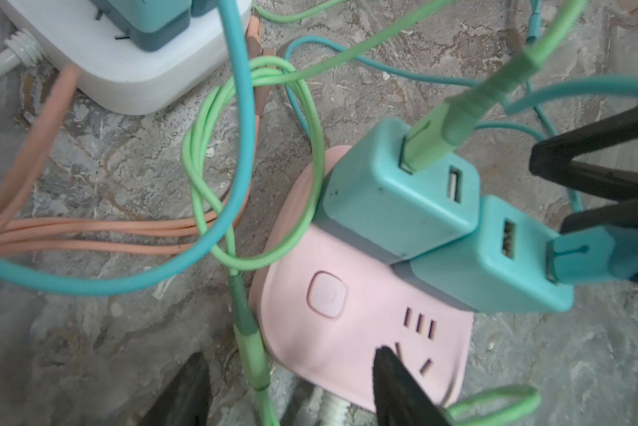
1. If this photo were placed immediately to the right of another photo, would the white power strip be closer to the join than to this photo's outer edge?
yes
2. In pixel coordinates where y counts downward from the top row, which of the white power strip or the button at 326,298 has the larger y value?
the button
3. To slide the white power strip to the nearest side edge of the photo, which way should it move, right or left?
left
